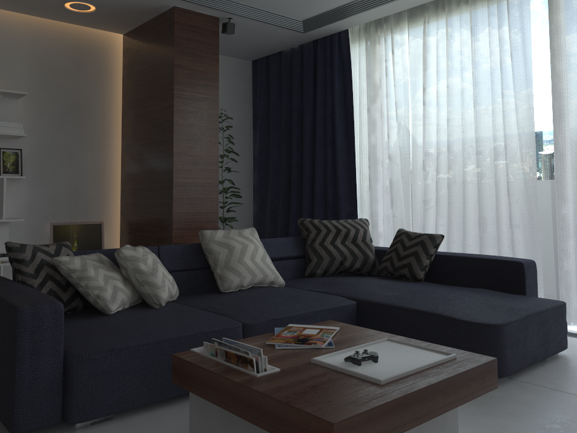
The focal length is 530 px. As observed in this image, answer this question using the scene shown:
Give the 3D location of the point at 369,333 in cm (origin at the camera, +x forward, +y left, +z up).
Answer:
(224, -33, -47)

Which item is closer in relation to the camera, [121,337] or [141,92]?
[121,337]

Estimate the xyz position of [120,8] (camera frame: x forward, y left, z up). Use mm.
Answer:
(4478, 1456, 1795)

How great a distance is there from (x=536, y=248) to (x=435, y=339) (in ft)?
5.05

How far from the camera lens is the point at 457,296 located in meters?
3.14

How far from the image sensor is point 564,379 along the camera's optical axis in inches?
106

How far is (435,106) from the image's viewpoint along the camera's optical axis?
14.9ft

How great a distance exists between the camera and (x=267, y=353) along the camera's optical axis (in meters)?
1.96

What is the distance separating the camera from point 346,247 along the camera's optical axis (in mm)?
4053

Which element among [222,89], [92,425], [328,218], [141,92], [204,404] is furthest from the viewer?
[222,89]

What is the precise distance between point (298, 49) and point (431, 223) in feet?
7.92

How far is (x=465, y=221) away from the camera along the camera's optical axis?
4311 millimetres

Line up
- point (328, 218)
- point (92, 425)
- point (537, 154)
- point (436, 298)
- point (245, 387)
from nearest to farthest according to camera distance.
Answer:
point (245, 387) < point (92, 425) < point (436, 298) < point (537, 154) < point (328, 218)

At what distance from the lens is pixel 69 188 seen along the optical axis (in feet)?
16.6

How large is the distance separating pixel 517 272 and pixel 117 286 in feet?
7.75

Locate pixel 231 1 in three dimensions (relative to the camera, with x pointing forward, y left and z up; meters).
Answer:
(4.31, 0.48, 1.79)

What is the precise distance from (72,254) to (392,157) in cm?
292

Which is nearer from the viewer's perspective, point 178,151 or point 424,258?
point 424,258

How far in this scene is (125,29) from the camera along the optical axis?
5.05m

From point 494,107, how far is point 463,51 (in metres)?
0.56

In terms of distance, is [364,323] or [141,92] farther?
[141,92]

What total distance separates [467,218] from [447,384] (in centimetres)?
283

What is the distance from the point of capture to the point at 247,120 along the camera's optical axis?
6250 millimetres
